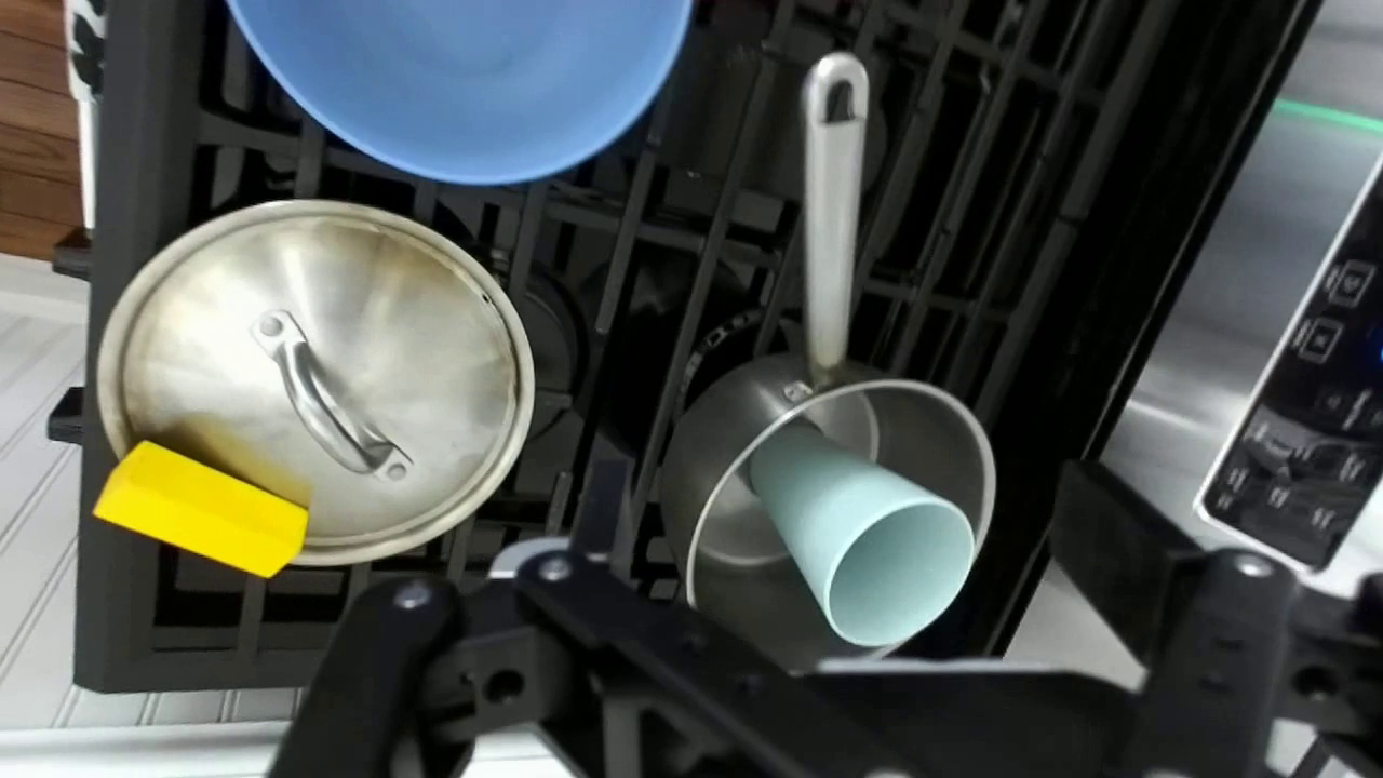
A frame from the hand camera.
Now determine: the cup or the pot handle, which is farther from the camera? I think the cup.
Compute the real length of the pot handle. It's 15 centimetres long.
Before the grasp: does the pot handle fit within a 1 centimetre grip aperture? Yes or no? no
